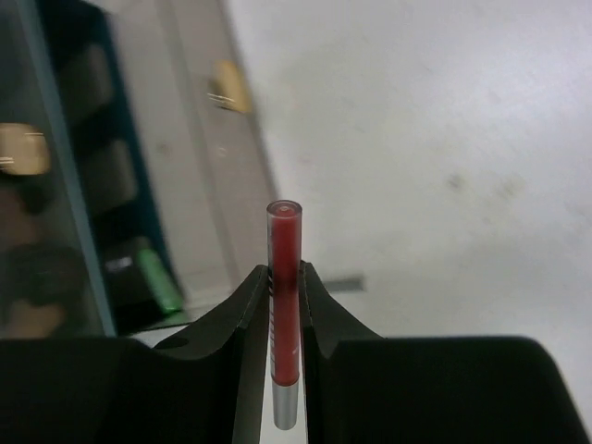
Q: What's the camera's distance to the spot at pixel <265, 173>? In cm, please.
A: 32.5 cm
Q: depth from camera for the spot at pixel <484, 300>
In cm, please.
A: 25.0 cm
Q: How far is the spot at pixel <510, 41> from me, looking through this camera? In cm, please.
A: 22.9 cm
